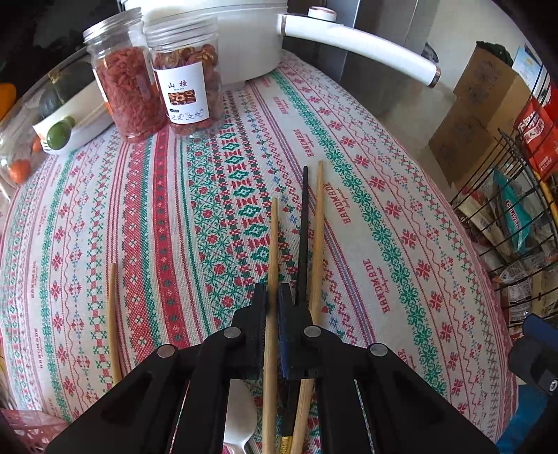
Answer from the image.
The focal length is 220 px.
The camera is separated from the surface at (333, 222) by 15.6 centimetres.
The camera sees the surface at (197, 91) at a depth of 13.8 centimetres.
In this image, the depth of the surface at (171, 88) is roughly 12.9 centimetres.
